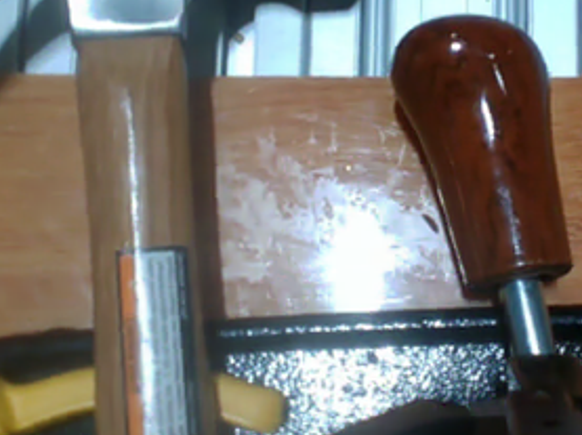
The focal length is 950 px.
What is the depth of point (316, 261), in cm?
29.5
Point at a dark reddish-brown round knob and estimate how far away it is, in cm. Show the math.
Pixel: (469, 72)
Edges: (454, 17), (519, 278)
Apparent size = √((519 − 454)² + (278 − 17)²) = 269 px
Actual size ≈ 7.1 cm
Depth = focal length × actual size / apparent size = 950 × 7.1 / 269 = 25.1 cm
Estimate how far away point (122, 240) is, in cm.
24.7
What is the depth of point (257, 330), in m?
0.28
